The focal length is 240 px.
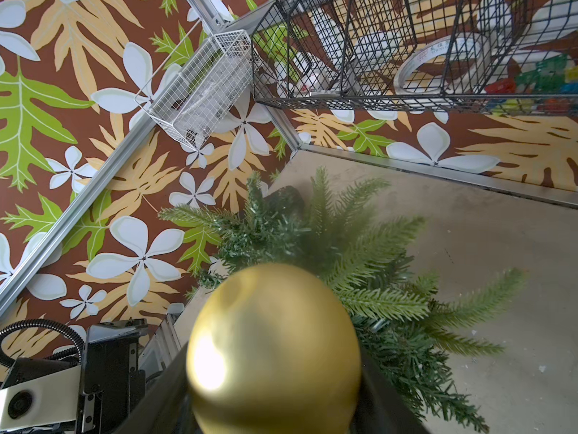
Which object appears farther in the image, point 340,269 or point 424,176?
point 424,176

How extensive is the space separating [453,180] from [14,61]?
0.904 meters

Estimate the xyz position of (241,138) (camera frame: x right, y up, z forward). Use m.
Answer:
(-0.160, 0.240, 0.785)

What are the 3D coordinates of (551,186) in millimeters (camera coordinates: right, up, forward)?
(442, 48, 453)

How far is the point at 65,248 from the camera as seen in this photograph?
0.560 m

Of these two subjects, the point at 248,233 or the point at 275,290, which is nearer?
the point at 275,290

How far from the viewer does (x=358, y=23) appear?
1.351 ft

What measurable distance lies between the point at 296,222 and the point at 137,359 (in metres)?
0.307

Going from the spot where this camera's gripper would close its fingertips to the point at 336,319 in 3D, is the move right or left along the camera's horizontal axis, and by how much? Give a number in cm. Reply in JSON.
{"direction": "right", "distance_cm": 2.3}

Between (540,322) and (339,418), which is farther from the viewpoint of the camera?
(540,322)

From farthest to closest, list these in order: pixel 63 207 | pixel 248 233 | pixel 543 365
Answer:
pixel 63 207
pixel 543 365
pixel 248 233

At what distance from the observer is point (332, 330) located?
77mm

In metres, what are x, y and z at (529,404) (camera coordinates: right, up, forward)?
(0.300, -0.220, 0.334)

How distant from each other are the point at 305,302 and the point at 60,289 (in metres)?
0.793

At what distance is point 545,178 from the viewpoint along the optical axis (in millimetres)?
449

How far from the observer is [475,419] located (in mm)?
192

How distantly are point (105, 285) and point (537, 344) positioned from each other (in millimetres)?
901

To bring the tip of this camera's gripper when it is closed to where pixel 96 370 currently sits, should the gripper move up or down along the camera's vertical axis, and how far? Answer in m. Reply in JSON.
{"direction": "down", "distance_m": 0.113}

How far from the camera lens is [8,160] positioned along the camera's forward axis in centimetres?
45.2

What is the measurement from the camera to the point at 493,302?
0.674ft

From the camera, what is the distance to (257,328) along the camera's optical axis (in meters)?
0.072

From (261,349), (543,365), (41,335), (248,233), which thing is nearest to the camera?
(261,349)

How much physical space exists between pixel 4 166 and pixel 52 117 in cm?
13.3

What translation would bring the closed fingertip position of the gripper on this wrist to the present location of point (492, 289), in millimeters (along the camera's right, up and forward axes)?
(165, -2, 109)

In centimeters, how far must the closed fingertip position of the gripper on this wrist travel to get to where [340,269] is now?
10.3

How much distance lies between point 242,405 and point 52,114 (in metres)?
0.691

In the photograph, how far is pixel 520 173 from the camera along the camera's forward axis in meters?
0.471
